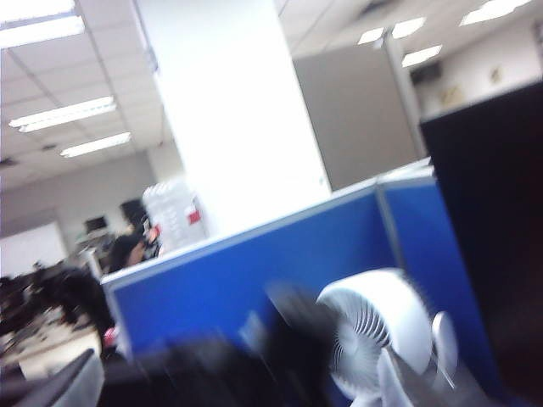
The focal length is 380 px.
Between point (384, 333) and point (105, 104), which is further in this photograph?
point (105, 104)

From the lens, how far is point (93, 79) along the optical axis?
12.467ft

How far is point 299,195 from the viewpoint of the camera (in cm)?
207.0

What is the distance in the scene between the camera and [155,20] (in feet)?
6.579

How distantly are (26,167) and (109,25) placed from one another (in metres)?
2.971

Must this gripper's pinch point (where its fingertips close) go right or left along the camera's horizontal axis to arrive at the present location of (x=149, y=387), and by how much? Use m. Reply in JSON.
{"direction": "left", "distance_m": 0.084}

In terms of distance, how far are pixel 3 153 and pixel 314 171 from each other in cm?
455.7

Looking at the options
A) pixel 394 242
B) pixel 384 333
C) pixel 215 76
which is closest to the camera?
pixel 384 333

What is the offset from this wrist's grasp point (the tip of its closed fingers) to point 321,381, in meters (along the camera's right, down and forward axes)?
(0.041, 0.093, 0.186)

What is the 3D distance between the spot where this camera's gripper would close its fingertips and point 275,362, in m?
0.196

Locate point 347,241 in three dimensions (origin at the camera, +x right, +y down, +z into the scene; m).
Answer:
(0.158, 0.087, 0.857)

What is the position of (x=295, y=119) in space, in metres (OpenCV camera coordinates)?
(0.106, -0.455, 2.109)

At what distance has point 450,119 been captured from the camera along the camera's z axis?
42.1 centimetres

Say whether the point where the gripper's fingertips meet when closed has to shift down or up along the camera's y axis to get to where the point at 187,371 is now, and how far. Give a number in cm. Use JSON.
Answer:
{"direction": "down", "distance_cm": 8.9}

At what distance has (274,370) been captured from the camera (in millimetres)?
276

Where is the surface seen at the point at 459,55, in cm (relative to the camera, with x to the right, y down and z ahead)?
(253.8, -203.5, 537.8)

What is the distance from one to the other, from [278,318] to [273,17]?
7.156ft

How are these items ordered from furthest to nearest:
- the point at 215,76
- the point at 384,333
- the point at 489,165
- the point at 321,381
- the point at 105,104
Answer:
the point at 105,104
the point at 215,76
the point at 384,333
the point at 489,165
the point at 321,381

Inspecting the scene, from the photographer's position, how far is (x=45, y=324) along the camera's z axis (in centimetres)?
435.1

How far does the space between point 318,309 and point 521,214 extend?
23.1 centimetres

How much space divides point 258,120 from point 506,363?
1.755 meters

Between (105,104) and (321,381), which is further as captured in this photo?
(105,104)

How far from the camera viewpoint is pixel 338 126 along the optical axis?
2174 millimetres

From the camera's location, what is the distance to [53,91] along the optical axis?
3787mm

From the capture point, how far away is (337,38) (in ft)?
16.139

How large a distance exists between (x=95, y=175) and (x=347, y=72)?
13.978 feet

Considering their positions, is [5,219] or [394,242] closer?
[394,242]
